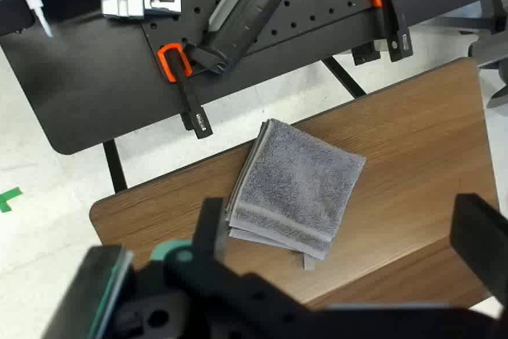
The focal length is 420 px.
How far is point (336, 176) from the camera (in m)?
0.660
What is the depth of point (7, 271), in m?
1.215
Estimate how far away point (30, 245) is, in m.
1.218
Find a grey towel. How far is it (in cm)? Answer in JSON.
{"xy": [298, 177], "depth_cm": 64.3}
